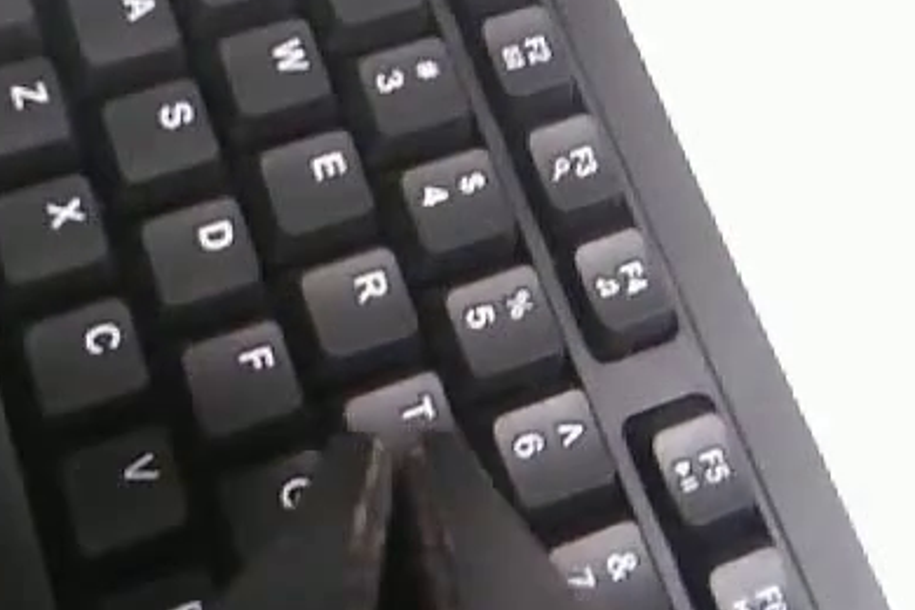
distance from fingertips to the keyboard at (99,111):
0.086 meters
